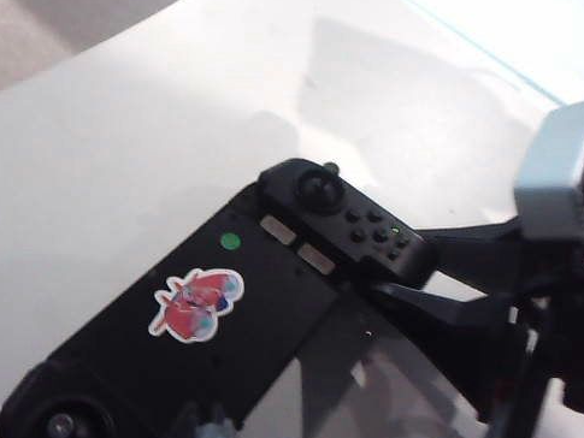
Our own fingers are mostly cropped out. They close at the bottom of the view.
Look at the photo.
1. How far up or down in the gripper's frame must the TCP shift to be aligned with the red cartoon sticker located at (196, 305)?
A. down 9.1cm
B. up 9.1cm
A. down 9.1cm
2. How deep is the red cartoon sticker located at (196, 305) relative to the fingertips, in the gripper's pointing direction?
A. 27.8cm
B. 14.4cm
B. 14.4cm
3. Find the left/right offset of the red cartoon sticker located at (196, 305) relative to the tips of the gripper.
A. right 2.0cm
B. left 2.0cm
B. left 2.0cm
